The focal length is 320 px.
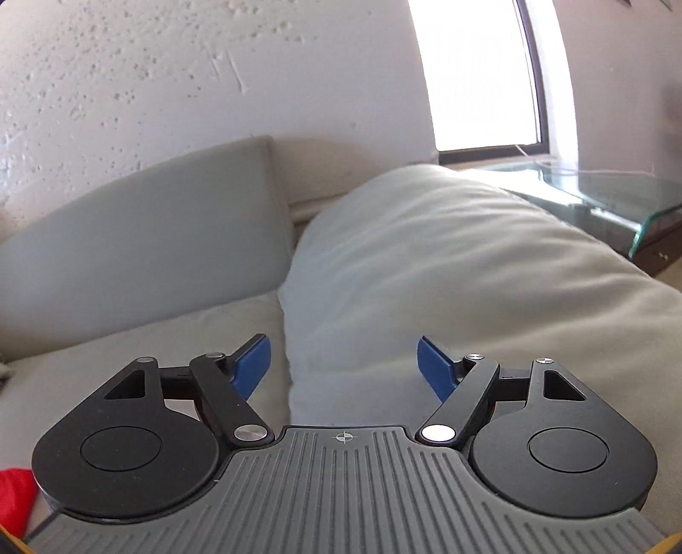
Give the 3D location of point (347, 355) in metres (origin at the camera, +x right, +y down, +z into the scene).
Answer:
(-0.001, 0.061, 0.223)

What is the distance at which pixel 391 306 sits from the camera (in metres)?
0.235

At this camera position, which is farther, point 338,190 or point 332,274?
point 338,190

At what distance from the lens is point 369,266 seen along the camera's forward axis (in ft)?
0.977

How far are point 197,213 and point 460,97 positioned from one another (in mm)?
706

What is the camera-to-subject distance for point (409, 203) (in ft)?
1.219

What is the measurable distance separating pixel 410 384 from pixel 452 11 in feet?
3.016

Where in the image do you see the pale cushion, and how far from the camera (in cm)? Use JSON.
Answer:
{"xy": [446, 277], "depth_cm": 22.9}

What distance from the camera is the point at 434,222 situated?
304 millimetres

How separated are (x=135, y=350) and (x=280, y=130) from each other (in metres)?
0.466

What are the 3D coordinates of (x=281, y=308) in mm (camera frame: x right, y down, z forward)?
(-88, 49, 404)

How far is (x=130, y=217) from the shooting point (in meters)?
0.432

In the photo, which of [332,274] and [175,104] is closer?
[332,274]

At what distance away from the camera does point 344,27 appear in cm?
50.9

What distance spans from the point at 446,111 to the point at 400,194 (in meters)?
0.488

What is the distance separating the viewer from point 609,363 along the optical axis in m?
0.114

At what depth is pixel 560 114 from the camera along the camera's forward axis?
0.726 meters

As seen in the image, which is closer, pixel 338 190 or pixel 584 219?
pixel 584 219
